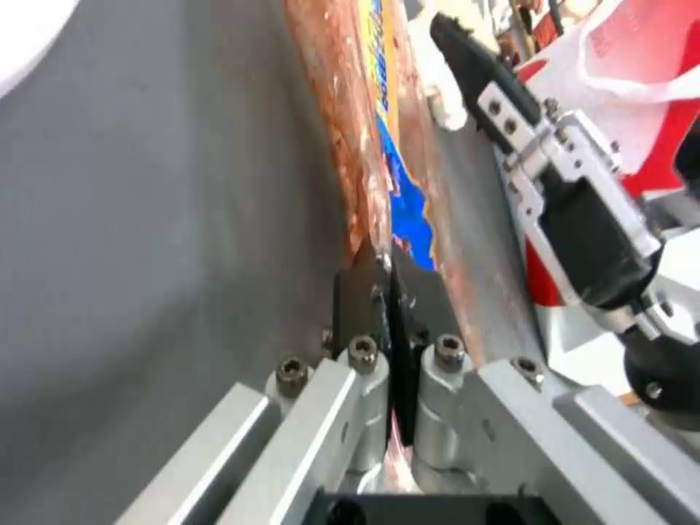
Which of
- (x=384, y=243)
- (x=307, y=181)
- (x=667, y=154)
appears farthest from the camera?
(x=667, y=154)

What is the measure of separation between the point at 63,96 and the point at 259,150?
0.068 m

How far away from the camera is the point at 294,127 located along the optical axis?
17.6cm

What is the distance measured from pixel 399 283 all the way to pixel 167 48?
0.365 ft

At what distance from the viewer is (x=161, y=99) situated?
12.7 centimetres

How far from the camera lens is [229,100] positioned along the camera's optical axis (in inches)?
5.91

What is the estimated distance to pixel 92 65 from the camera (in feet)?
0.372

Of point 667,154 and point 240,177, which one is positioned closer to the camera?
point 240,177

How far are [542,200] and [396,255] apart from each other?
0.086 meters

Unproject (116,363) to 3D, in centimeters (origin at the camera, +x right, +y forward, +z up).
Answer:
(-6.3, 9.4, -2.0)

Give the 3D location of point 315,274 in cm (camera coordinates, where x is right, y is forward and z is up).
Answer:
(-1.5, 15.6, -0.3)

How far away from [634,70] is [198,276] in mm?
392

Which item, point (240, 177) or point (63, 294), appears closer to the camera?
point (63, 294)

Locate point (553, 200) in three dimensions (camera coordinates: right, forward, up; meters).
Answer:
(0.097, 0.168, 0.023)

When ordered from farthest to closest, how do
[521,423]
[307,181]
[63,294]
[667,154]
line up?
[667,154] > [307,181] > [63,294] > [521,423]

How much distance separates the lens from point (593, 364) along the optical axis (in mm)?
341

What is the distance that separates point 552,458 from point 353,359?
48 millimetres

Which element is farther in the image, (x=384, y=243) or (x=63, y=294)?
(x=384, y=243)

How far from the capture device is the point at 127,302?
0.329 ft

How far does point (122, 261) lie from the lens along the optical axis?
0.102m

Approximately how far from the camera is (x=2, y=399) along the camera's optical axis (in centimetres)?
7.7

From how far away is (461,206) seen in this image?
30.0 cm

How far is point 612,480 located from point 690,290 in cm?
14.0
